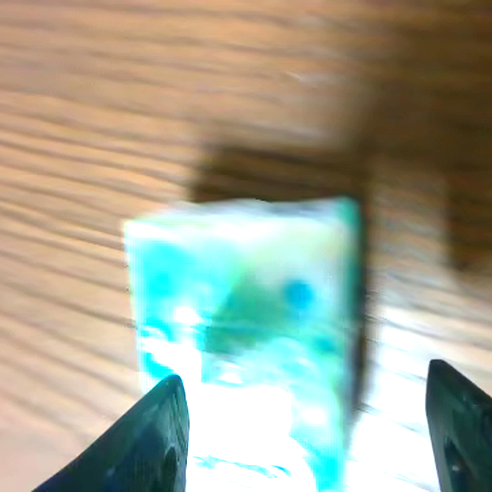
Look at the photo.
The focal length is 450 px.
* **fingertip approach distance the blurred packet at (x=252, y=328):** 1.2cm
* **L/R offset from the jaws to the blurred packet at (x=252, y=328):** Left by 1.0cm
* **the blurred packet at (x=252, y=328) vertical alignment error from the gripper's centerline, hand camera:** Up by 1.1cm
